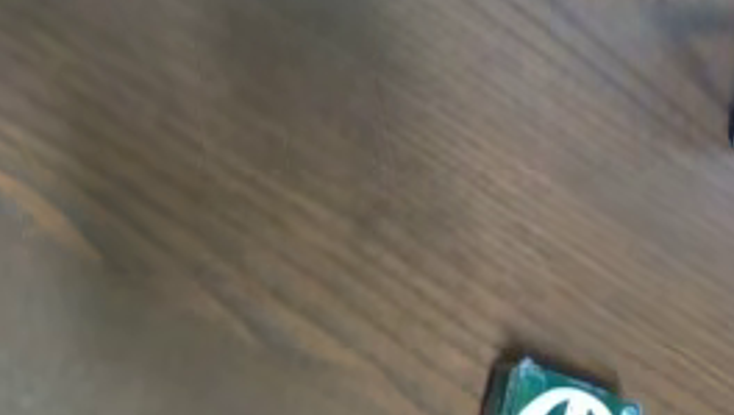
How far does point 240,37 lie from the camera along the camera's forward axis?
408 millimetres

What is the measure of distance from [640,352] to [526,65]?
147 millimetres

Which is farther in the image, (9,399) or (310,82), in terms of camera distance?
(310,82)

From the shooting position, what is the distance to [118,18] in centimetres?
38.8

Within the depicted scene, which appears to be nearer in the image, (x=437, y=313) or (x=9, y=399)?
(x=9, y=399)

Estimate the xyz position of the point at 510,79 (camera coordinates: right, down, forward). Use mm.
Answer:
(65, -59, 459)

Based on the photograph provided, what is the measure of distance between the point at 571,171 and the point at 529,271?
0.056 metres

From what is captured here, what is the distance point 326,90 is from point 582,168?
13.3 centimetres

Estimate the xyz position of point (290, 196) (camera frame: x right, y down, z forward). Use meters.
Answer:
(-0.034, -0.004, 0.399)

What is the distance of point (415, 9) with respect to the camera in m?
0.448

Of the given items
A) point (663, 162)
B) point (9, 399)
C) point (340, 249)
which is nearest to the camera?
point (9, 399)

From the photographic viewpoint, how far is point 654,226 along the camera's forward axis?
471 millimetres

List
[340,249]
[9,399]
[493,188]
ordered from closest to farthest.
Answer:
[9,399] < [340,249] < [493,188]

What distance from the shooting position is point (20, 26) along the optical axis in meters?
0.370

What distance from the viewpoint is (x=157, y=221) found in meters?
0.372

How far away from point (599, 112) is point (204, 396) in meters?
0.242

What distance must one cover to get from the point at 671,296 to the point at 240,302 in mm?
216

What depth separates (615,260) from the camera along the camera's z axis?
457 millimetres

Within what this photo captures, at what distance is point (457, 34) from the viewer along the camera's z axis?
0.454 m

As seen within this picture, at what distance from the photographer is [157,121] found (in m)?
0.383

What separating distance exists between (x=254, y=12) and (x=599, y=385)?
233 mm

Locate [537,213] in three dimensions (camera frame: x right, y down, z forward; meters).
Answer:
(0.078, 0.004, 0.447)

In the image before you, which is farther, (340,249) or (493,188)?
(493,188)
